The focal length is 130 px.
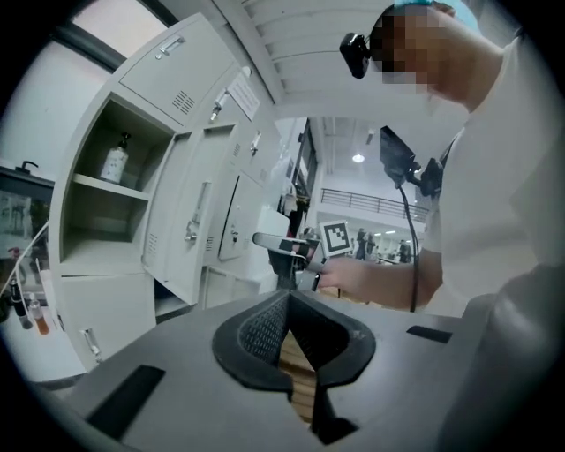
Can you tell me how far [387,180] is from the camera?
511.5 cm

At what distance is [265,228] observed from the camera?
0.93 metres

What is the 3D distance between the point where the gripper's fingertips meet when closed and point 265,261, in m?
0.97

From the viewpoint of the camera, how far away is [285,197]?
174.5cm

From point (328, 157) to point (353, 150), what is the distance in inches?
44.57

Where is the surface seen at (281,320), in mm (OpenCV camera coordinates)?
(-4, 71, 89)

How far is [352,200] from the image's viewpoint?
576.5 centimetres

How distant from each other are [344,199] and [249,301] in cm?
654.7

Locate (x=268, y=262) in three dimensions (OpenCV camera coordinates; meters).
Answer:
(-0.145, 0.313, 1.105)

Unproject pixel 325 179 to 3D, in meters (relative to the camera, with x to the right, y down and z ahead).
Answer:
(1.923, -2.260, 6.211)

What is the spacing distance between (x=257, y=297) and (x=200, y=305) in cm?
70.1

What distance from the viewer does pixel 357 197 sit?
5.70 m

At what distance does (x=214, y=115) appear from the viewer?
398mm

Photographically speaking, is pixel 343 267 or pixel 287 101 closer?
pixel 343 267

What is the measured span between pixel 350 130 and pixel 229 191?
5.02 m

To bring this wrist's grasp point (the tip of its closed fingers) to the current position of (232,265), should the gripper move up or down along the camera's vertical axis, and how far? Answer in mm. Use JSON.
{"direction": "down", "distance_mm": 173}

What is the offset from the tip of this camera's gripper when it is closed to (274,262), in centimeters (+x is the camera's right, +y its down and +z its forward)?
(-3.4, 2.9, 18.1)

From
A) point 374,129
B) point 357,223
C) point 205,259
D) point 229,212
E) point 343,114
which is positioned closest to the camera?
point 205,259

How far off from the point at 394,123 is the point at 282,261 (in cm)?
192.3

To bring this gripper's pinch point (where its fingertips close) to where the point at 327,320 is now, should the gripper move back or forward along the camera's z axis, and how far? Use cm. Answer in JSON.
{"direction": "back", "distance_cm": 4.4}

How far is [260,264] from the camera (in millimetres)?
987

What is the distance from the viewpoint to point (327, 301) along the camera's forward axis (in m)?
0.09

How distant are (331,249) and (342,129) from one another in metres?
5.21

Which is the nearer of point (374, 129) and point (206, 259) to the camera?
point (206, 259)

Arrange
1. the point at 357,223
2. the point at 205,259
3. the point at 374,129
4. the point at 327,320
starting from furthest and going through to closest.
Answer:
the point at 357,223
the point at 374,129
the point at 205,259
the point at 327,320

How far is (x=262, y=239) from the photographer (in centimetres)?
25.1
